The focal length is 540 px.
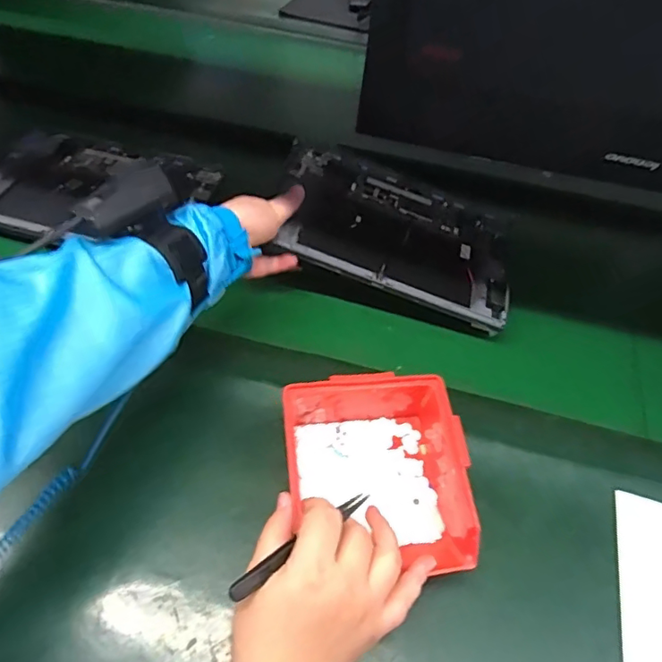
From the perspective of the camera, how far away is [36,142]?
0.627 metres

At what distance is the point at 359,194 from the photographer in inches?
21.96

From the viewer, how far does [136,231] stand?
1.262 ft

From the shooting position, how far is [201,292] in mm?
411

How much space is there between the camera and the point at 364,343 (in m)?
0.519

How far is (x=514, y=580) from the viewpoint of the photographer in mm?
402

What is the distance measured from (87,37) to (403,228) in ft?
2.110

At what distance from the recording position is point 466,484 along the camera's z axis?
1.201 feet

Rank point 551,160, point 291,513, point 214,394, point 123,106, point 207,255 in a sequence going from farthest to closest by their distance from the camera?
1. point 123,106
2. point 551,160
3. point 214,394
4. point 207,255
5. point 291,513

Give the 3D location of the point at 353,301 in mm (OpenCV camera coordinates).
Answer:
(23, -30, 535)

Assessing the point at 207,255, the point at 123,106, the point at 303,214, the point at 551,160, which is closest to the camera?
the point at 207,255

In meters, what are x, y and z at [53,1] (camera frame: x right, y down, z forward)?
(-0.464, -0.551, 0.884)

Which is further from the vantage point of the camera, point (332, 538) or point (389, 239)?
point (389, 239)

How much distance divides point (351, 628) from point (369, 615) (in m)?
0.013

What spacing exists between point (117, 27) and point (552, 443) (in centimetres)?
87.6

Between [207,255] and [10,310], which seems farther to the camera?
[207,255]

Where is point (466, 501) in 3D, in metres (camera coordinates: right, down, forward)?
(0.090, 0.114, 0.362)

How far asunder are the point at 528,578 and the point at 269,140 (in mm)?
542

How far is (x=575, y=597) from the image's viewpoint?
1.289 ft

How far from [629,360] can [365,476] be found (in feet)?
0.906

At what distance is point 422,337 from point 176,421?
0.777ft

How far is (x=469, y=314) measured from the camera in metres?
0.504

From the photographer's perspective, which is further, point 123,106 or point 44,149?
point 123,106
